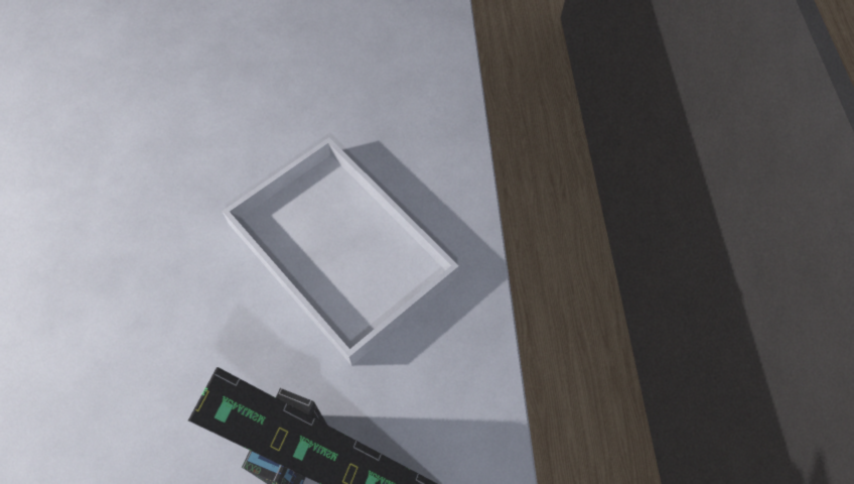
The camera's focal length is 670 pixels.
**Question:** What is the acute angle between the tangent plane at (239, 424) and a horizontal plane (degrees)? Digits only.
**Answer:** 39

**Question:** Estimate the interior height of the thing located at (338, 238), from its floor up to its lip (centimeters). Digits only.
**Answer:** 2.4

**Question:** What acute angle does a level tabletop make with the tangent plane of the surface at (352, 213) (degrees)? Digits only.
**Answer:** 0

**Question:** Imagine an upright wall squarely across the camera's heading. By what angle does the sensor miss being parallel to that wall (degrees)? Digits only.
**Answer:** 63

